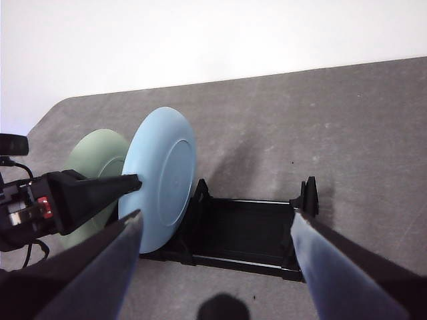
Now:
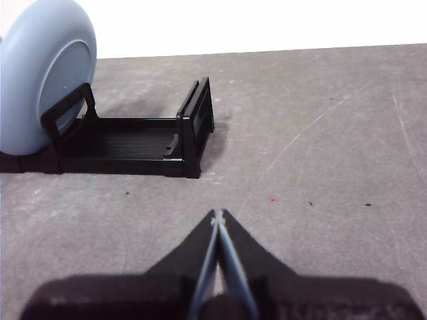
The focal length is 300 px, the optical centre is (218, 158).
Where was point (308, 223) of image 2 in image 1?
out of view
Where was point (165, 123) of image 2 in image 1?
[272, 205]
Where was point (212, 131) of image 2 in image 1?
[318, 214]
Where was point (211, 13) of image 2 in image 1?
[296, 33]
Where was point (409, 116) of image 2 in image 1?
out of view
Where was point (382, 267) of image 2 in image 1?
out of view
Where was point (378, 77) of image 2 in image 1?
out of view
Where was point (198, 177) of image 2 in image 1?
hidden
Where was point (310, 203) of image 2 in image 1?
out of view
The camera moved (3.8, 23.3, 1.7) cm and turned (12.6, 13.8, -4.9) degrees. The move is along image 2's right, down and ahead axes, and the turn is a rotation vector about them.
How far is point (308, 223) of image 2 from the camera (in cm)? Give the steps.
In image 1: out of view, so can't triangulate
Depth ≈ 27.9 cm
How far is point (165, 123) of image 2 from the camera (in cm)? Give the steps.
In image 1: (272, 205)
Lens distortion: small
Without the rotation = (272, 205) rotated by (-12.6, -13.8, 4.9) degrees = (193, 277)
Disparity in y = 277 − 123 = 154 px
Pixels from centre = 277 − 158 = 119 px
Depth = (focal length × move down − pixels from centre × move ahead) ÷ disparity = (300 × 23.3 − 119 × 1.7) ÷ 154 = (6990 − 202.3) ÷ 154 = 6787.7 ÷ 154 = 44.1 cm
